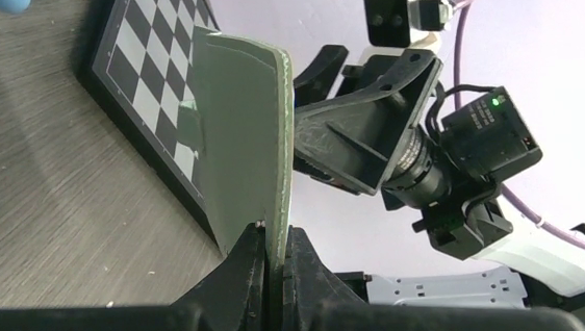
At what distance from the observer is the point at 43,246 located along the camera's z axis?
255 millimetres

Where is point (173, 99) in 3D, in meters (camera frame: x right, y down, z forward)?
(-0.115, -0.064, 0.432)

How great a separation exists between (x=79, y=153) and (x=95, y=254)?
0.07 m

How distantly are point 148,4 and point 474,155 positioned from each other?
31.8cm

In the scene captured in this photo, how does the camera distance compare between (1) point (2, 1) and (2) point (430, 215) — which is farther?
(2) point (430, 215)

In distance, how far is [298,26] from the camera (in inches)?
29.10

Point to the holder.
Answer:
(239,145)

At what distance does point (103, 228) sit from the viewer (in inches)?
12.39

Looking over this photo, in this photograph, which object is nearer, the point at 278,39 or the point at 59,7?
the point at 59,7

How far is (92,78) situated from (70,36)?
0.04 m

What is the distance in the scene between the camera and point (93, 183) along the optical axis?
31.5 centimetres

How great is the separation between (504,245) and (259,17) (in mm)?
510

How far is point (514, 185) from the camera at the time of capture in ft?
2.76

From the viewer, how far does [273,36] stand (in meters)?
0.75

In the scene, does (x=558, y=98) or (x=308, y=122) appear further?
(x=558, y=98)

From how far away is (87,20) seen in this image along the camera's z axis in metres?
0.35

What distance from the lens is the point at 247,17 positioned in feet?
2.42

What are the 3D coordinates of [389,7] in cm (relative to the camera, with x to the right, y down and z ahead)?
(7.1, -11.5, 33.3)
